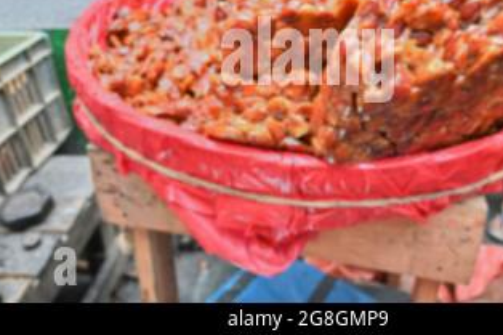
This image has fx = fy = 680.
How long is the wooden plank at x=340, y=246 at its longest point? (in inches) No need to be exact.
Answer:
17 in.
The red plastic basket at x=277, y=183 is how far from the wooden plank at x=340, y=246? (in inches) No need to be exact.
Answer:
6 in.
